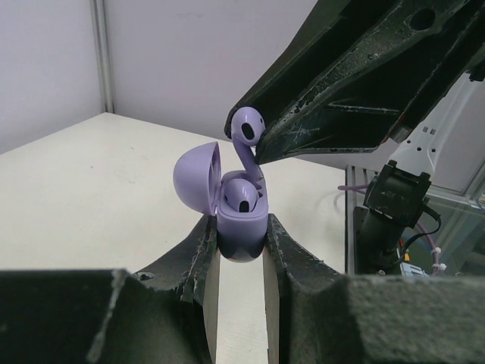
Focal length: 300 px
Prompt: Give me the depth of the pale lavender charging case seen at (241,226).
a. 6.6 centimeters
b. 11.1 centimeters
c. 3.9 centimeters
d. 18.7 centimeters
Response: b

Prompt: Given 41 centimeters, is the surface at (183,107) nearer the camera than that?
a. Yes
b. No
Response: b

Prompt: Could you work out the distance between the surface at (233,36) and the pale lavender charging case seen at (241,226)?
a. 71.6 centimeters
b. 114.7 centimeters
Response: a

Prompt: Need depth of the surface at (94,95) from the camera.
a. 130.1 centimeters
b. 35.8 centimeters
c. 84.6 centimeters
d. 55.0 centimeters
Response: c

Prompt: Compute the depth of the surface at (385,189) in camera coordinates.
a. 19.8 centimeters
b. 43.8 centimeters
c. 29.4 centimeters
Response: b

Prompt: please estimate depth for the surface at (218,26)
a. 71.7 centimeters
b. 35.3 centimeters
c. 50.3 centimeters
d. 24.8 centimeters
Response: a

